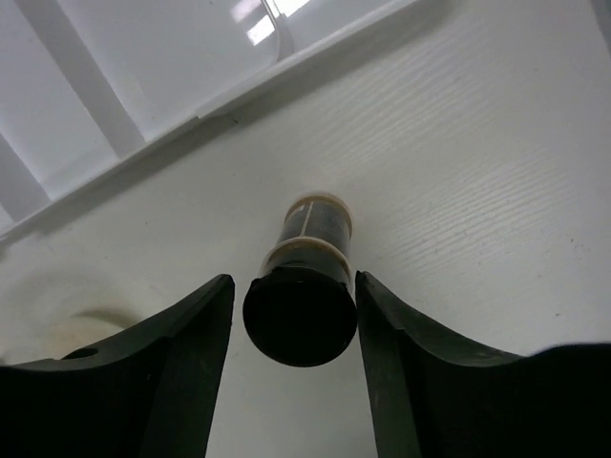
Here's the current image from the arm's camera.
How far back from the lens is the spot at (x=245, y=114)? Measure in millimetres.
It's about 212 millimetres away.
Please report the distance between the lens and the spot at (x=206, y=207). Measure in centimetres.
About 23.4 centimetres.
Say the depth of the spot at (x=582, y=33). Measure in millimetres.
The depth is 184 millimetres.
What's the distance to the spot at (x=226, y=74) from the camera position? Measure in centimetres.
Somewhere near 19.9 centimetres.
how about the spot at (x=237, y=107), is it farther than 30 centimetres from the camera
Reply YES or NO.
NO
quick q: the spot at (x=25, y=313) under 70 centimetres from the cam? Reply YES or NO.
YES
